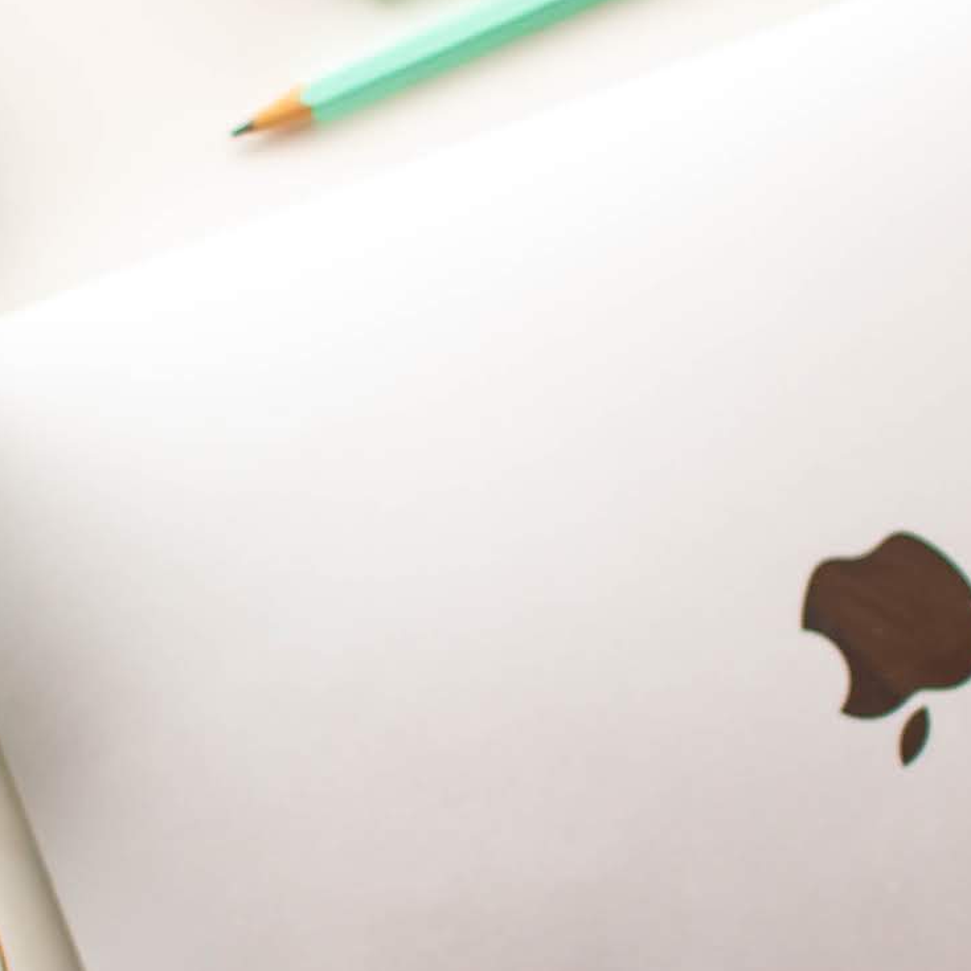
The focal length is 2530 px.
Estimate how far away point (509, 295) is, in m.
0.443
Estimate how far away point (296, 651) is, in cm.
44.0
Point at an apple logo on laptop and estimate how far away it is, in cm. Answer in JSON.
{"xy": [900, 629], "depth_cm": 44.0}
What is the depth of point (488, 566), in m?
0.439
